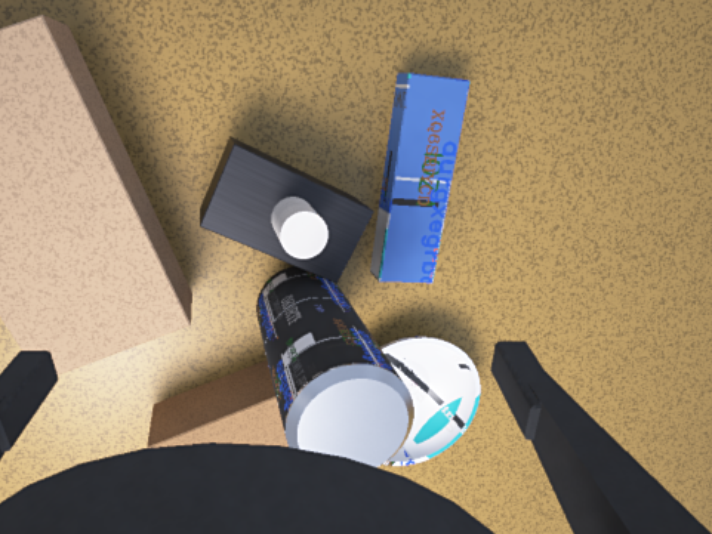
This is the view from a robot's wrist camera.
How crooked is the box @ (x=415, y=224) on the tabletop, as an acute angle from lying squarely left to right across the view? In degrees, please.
around 83°
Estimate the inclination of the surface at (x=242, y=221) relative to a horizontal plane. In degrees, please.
around 0°
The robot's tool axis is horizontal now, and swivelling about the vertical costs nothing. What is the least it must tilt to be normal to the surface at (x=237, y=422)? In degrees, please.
around 89°
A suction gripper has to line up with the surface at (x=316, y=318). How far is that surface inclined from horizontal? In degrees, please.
around 90°
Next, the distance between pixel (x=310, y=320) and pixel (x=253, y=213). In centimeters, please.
around 6.1 cm
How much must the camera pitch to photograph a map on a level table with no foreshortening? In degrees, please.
around 23°
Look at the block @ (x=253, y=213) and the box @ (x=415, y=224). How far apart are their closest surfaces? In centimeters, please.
around 1.6 cm
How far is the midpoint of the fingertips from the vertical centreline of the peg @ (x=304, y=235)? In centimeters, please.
around 2.7 cm
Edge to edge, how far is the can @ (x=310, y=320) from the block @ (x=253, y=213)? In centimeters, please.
around 0.4 cm
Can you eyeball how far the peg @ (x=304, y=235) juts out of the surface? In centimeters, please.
around 3.4 cm
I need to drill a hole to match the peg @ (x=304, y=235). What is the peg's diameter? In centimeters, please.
around 2.1 cm
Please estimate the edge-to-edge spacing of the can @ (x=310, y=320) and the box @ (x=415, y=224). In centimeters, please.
around 2.2 cm
